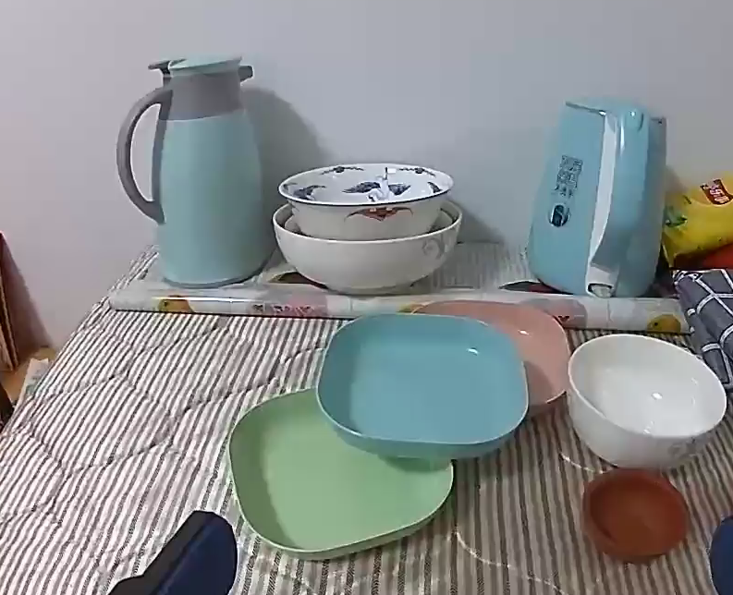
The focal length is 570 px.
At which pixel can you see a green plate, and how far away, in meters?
[336,485], 0.371 meters

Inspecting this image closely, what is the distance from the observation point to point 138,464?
0.40 meters

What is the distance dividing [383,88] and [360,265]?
240 millimetres

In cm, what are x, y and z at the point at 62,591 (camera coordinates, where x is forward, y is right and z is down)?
(29.8, -21.0, 18.1)

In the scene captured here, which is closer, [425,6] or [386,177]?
[425,6]

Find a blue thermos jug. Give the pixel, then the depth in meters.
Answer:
[202, 176], 0.558 meters

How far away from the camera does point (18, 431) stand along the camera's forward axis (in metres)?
0.43

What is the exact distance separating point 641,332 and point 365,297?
0.909ft

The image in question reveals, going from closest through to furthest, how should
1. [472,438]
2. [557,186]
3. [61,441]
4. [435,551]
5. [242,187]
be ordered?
[435,551] < [472,438] < [61,441] < [557,186] < [242,187]

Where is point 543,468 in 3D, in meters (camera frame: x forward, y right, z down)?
(0.378, 0.125, 0.122)

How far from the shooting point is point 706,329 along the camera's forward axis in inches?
17.77

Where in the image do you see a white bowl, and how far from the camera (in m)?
(645, 397), 0.404 m

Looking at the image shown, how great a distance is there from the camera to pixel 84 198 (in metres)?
0.72

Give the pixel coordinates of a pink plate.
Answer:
[530,337]

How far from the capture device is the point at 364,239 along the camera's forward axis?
1.729 feet

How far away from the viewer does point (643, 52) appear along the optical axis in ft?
1.86

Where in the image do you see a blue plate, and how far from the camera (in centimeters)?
[421,393], 40.3 centimeters

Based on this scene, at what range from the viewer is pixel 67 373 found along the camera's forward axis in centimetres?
49.6

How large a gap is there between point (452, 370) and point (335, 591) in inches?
7.23

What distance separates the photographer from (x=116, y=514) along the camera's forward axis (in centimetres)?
35.7

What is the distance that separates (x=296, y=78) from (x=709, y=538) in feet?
2.02

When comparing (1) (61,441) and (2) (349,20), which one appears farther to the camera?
(2) (349,20)
